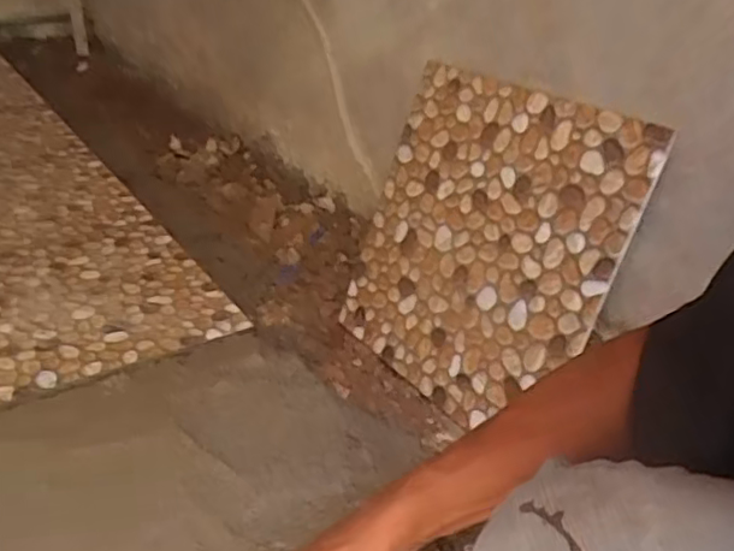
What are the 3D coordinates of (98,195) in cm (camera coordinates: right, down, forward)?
(-49.9, -14.8, 136.5)

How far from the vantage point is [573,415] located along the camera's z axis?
46.1 centimetres

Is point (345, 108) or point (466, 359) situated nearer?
point (466, 359)

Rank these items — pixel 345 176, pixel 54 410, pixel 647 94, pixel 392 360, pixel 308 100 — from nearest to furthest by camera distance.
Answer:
pixel 647 94 < pixel 54 410 < pixel 392 360 < pixel 345 176 < pixel 308 100

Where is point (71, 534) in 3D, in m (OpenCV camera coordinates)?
(-0.283, 0.248, 0.704)

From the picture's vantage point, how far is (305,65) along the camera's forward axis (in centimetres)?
136.0

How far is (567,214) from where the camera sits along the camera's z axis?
0.791 meters

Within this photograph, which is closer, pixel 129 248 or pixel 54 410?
pixel 54 410

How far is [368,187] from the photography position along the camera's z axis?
1250 millimetres

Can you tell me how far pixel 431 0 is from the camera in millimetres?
918

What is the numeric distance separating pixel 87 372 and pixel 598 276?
613mm

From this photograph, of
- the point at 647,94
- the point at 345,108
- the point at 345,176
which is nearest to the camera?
the point at 647,94

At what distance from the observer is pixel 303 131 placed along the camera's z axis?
136.6 cm

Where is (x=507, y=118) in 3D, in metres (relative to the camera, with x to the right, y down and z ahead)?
(0.166, -0.186, 0.871)

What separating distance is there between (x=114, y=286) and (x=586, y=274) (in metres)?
0.677

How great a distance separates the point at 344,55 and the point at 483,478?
0.720m

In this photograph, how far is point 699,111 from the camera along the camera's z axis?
67.4 cm

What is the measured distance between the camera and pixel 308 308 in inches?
43.78

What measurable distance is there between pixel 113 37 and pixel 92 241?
3.887ft

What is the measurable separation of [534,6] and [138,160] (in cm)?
96.8

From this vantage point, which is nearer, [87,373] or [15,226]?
[87,373]

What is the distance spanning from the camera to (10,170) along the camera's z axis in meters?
1.466

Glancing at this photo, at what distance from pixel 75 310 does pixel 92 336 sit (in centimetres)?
7.9
